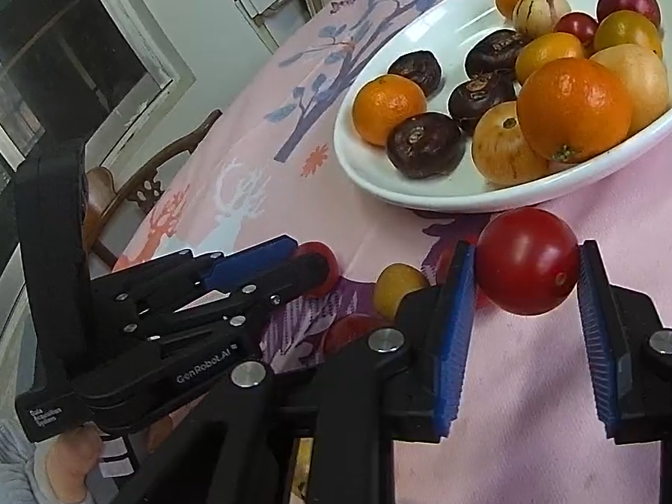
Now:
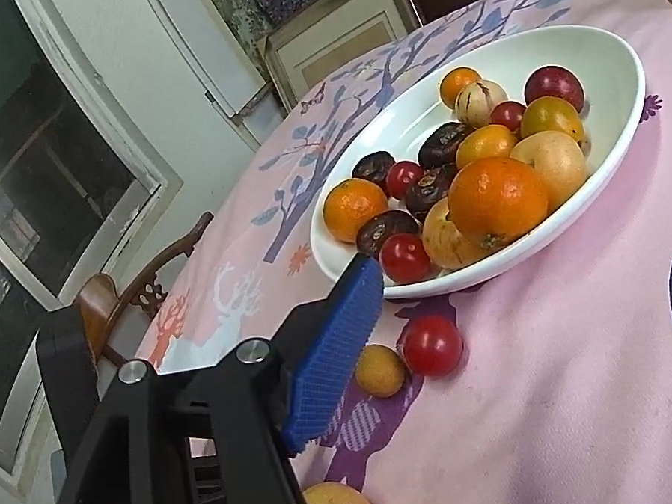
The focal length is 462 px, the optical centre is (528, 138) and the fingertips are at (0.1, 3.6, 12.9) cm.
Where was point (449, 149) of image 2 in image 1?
[503, 55]
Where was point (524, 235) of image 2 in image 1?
[602, 154]
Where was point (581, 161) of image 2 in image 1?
[666, 84]
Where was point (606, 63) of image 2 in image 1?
out of view
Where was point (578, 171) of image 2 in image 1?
[663, 93]
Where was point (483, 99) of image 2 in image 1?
[546, 9]
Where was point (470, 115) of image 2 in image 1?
[530, 24]
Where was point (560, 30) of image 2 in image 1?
out of view
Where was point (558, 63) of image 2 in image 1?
out of view
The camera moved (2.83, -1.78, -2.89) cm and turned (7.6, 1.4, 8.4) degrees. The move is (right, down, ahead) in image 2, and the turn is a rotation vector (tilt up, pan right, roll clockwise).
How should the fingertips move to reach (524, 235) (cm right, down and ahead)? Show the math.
In image 1: (602, 154)
Lens distortion: small
With the camera's turn undone = (602, 154) rotated by (-7.6, -1.4, -8.4) degrees = (597, 205)
Disparity in x = 597 - 524 = 73 px
Pixels from centre = 597 - 528 = 69 px
Depth = (focal length * move right - pixels from centre * move ahead) / disparity = (462 * 2.83 - 69 * (-2.89)) / 73 = (1307.46 - (-199.41)) / 73 = 1506.87 / 73 = 20.6 cm
Right of the camera = (x - centre x) * depth / focal length = (524 - 528) * 20.6 / 462 = -0.2 cm
Down from the camera = (y - centre y) * depth / focal length = (235 - 138) * 20.6 / 462 = 4.3 cm
Offset = (right, down, depth) - fingertips = (-0.2, 4.3, 20.6) - (0.1, 3.6, 12.9) = (-0.3, 0.7, 7.7) cm
Between the fingers? no
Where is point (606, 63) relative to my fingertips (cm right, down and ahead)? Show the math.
In image 1: out of view, so can't triangulate
Depth ~ 31.2 cm
Right of the camera = (x - centre x) * depth / focal length = (606 - 528) * 31.2 / 462 = 5.3 cm
Down from the camera = (y - centre y) * depth / focal length = (63 - 138) * 31.2 / 462 = -5.1 cm
Offset = (right, down, depth) - fingertips = (5.3, -5.1, 31.2) - (0.1, 3.6, 12.9) = (5.2, -8.7, 18.3) cm
Between the fingers? no
